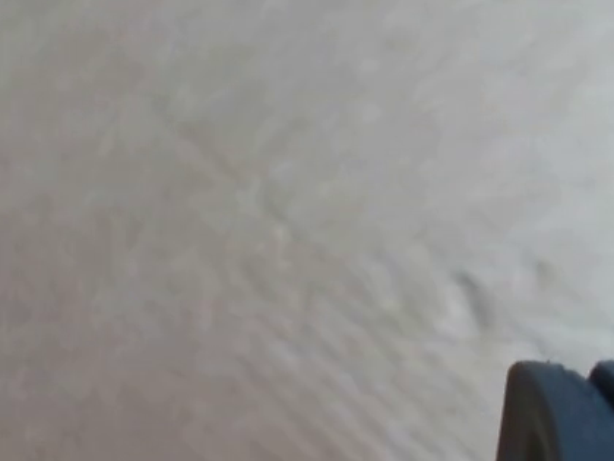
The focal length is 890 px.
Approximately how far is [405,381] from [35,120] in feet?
0.608

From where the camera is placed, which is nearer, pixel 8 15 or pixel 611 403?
pixel 611 403

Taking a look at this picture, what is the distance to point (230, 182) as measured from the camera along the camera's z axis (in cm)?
35.7

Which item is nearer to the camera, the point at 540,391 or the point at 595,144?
the point at 540,391

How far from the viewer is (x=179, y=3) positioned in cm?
38.2

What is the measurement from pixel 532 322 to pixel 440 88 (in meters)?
0.101

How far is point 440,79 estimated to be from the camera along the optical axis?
0.369 m

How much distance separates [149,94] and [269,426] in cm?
14.6

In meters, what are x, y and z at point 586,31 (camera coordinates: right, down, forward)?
(0.113, -0.081, 0.373)

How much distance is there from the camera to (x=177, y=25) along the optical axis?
0.379 meters

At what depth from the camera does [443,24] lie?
0.376 metres

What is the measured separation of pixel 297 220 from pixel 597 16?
0.149m

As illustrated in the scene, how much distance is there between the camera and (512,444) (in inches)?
4.52

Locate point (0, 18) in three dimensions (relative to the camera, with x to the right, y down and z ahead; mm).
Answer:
(-133, -93, 383)

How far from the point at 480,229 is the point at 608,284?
5.0 cm

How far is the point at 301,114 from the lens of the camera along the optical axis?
1.198ft

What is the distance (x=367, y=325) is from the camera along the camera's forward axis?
338mm

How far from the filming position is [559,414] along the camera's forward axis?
3.97 inches

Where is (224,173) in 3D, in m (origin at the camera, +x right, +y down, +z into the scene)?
(-0.033, -0.023, 0.359)

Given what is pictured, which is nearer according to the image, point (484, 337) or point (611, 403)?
point (611, 403)
